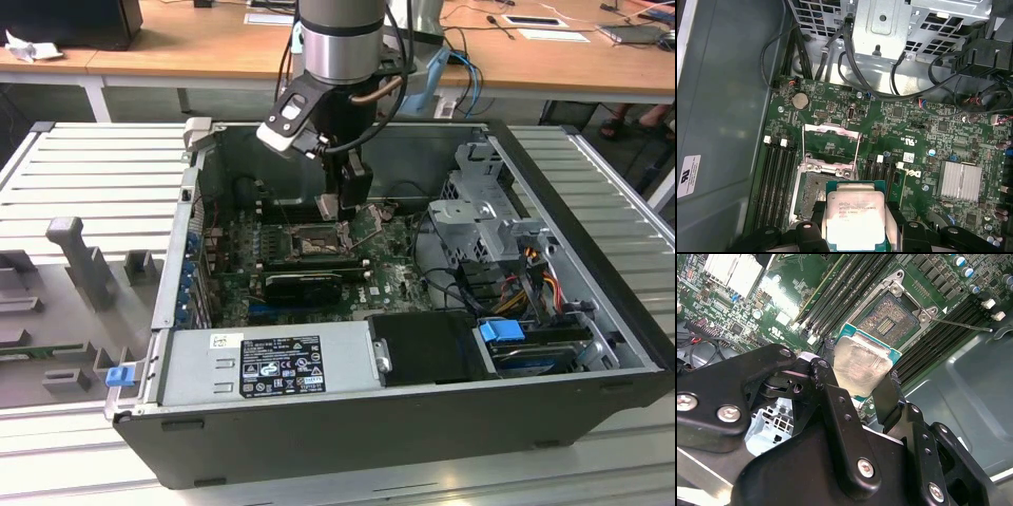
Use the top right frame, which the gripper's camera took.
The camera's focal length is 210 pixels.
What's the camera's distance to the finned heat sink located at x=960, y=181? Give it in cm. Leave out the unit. 24.5
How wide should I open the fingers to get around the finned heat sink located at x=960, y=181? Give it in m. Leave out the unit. 0.047
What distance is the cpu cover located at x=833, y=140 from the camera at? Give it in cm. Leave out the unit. 26.1
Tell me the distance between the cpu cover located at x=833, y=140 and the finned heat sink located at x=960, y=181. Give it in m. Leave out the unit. 0.160
